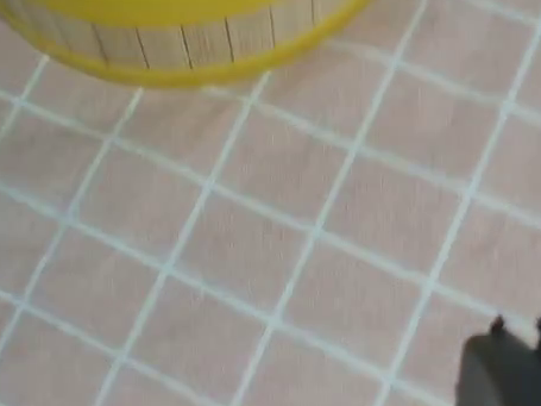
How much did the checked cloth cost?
The photo doesn't show what the cloth cost, so I can't tell.

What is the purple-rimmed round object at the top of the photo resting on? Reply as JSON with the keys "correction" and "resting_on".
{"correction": "The rim of the round object is yellow, not purple.", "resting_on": "a pinkish cloth with a pale grid pattern"}

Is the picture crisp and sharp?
No, the picture is rather soft and slightly blurry.

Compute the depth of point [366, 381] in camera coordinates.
~43.6 cm

